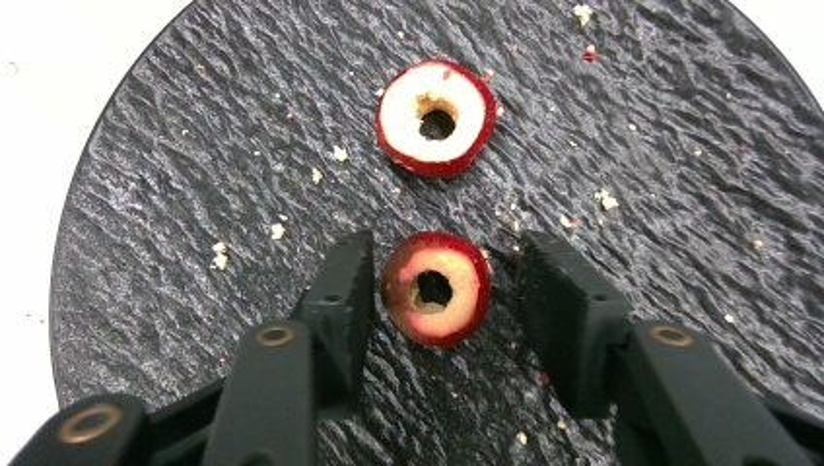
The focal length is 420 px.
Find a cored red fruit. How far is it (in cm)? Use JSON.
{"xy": [436, 280], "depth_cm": 10.8}
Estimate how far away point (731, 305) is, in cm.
10.7
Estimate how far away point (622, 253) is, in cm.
11.4
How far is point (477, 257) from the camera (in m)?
0.104
